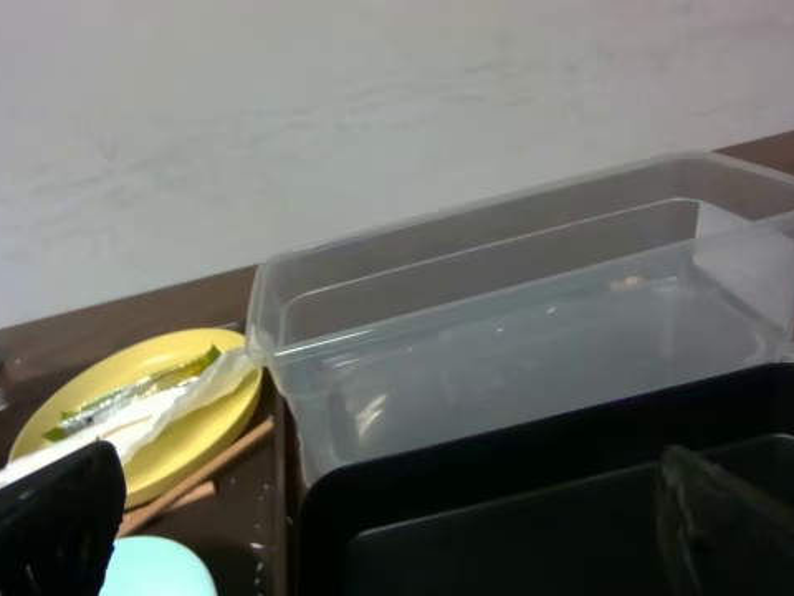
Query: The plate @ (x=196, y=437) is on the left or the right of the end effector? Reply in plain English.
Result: For alignment with the plate @ (x=196, y=437), the direction of travel is left.
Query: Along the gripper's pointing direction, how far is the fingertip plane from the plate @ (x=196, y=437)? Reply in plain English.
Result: Measured along the approach axis, the fingertips are short of the plate @ (x=196, y=437) by 9 in.
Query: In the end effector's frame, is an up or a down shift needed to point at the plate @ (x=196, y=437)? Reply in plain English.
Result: In the end effector's frame, pointing straight at the plate @ (x=196, y=437) requires the gripper to move down.
